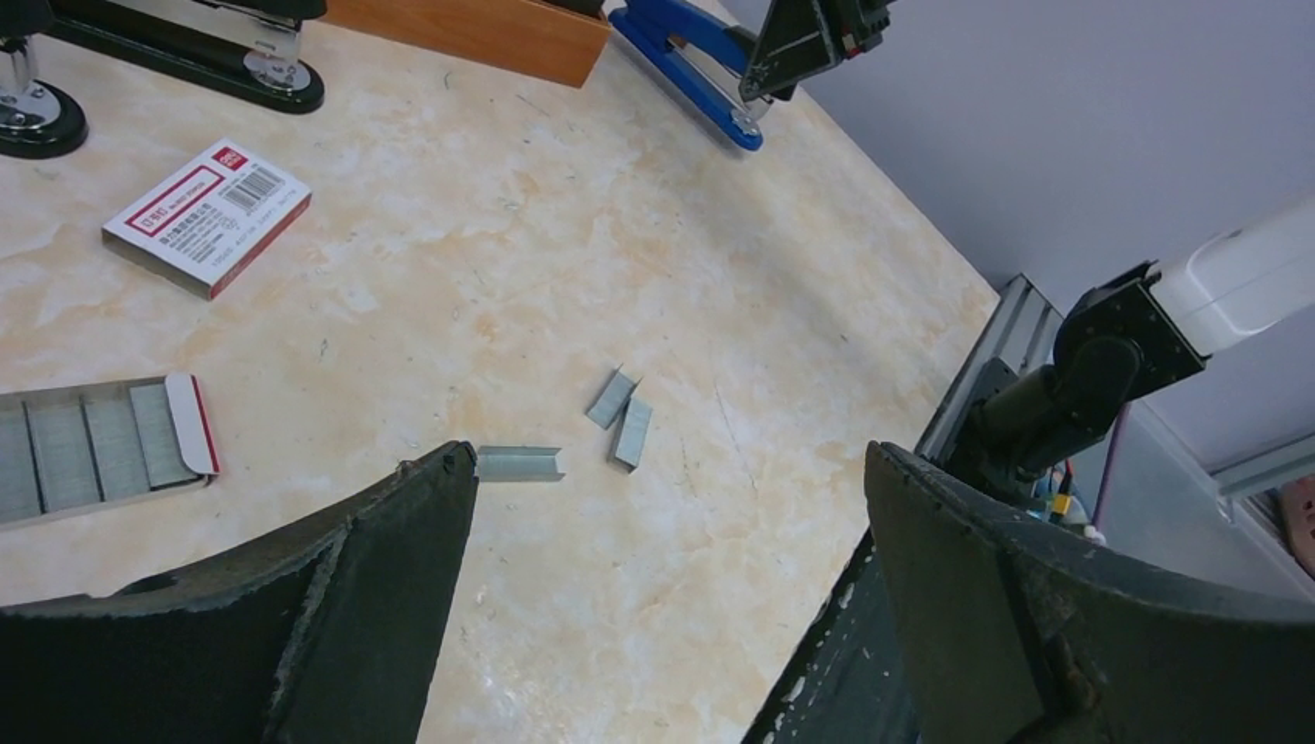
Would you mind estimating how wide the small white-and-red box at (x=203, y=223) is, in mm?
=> My estimate is 43 millimetres.
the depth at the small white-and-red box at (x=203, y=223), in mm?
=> It's about 255 millimetres away.
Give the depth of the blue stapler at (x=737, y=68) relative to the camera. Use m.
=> I'd say 0.494 metres.
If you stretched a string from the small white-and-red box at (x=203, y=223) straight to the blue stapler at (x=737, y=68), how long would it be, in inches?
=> Roughly 14.6 inches in a straight line.
